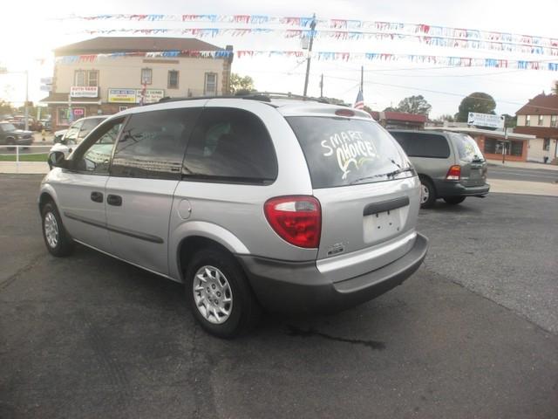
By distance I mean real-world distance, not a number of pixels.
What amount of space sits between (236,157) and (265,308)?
40.6 inches

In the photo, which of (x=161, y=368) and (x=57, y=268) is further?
(x=57, y=268)

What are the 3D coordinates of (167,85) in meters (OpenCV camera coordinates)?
(-9.05, -10.05, 37.09)

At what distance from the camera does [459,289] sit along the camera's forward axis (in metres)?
4.41

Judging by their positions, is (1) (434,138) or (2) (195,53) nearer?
(1) (434,138)

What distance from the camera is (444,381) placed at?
278cm

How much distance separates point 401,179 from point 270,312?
1480 millimetres

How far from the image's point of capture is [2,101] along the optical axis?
58.3 meters

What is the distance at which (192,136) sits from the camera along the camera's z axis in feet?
11.2

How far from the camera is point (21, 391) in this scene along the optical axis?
260 centimetres

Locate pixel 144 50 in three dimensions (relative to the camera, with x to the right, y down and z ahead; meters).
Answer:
(-10.80, -12.76, 36.53)

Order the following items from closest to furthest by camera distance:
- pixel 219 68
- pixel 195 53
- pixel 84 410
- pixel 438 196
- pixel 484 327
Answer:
1. pixel 84 410
2. pixel 484 327
3. pixel 438 196
4. pixel 195 53
5. pixel 219 68

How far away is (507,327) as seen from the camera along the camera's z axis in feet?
11.6

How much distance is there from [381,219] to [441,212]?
628 cm

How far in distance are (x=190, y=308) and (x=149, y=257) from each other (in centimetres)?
53

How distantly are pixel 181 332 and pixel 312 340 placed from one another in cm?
97

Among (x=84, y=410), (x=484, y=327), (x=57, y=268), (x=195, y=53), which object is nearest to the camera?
(x=84, y=410)

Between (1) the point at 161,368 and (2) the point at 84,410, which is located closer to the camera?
(2) the point at 84,410

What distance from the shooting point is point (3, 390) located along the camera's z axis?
2.60 m

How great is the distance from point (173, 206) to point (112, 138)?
1297mm

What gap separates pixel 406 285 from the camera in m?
4.46

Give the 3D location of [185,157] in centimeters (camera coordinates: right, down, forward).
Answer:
(-70, -39, 340)

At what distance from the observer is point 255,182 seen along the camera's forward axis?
2.94 m
